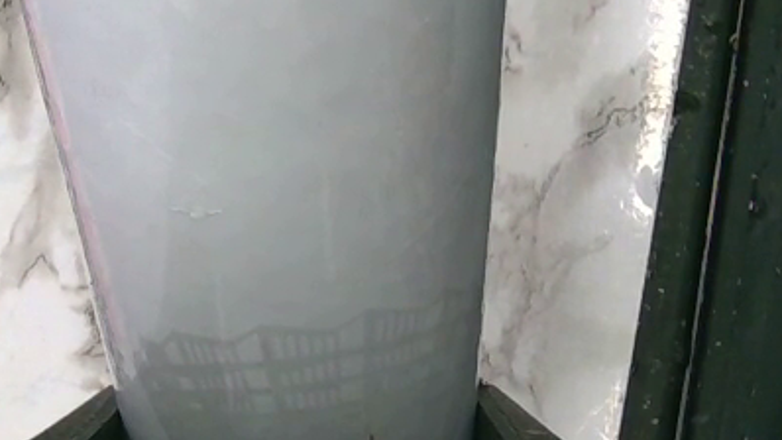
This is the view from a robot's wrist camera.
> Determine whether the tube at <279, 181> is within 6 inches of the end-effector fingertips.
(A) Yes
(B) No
(A) Yes
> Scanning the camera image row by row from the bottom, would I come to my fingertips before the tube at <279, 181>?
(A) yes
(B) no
(A) yes
